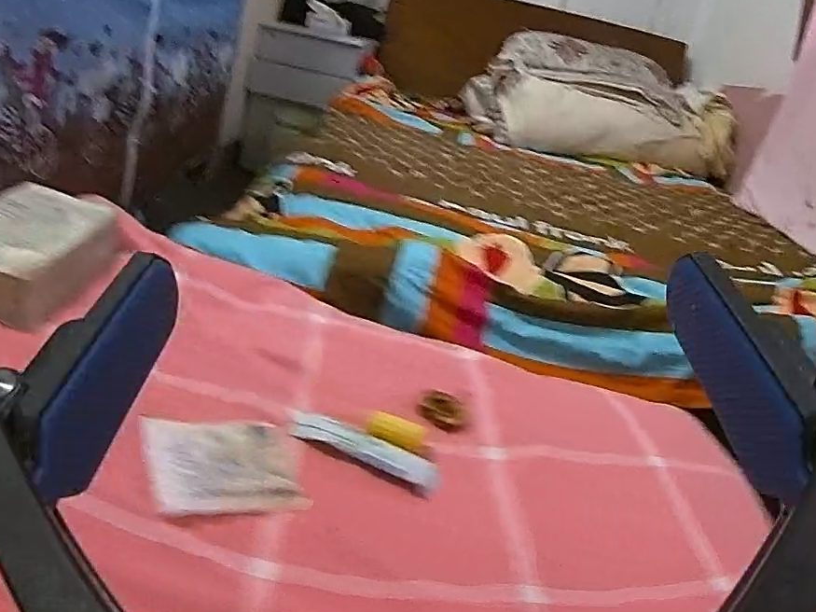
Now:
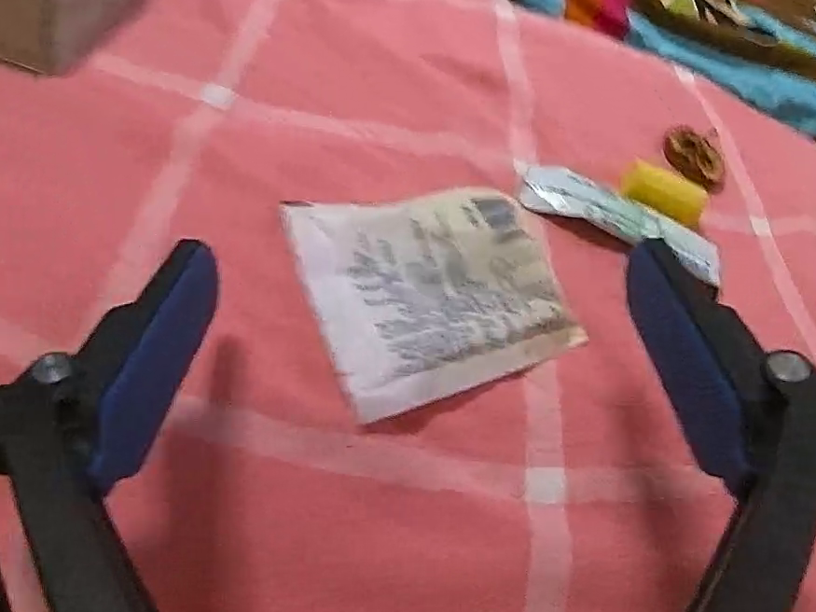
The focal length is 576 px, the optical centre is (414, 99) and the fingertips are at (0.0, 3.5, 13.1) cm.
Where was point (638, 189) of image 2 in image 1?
[372, 428]
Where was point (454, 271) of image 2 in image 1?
[228, 458]
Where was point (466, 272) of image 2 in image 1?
[236, 459]
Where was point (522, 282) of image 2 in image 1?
[269, 468]
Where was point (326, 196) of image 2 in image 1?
[164, 415]
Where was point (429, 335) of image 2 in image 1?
[207, 483]
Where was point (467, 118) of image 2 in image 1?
[266, 384]
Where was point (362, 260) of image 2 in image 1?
[177, 445]
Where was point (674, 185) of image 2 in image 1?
[401, 426]
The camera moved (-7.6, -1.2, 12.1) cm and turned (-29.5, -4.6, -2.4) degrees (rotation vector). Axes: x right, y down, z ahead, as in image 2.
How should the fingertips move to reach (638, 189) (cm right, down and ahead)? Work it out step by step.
In image 1: (372, 428)
Lens distortion: too large to triangulate
Depth by eye ≈ 17.7 cm
Right of the camera ≈ 7.4 cm
Down from the camera ≈ 3.0 cm
Offset = (right, down, depth) - fingertips = (7.4, 3.0, 17.7) - (0.0, 3.5, 13.1) = (7.4, -0.5, 4.6) cm
Between the fingers? no
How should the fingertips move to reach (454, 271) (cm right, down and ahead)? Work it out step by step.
In image 1: (228, 458)
Lens distortion: too large to triangulate
Depth by eye ≈ 13.7 cm
Right of the camera ≈ 1.0 cm
Down from the camera ≈ 4.3 cm
Offset = (right, down, depth) - fingertips = (1.0, 4.3, 13.7) - (0.0, 3.5, 13.1) = (1.0, 0.8, 0.6) cm
Between the fingers? yes
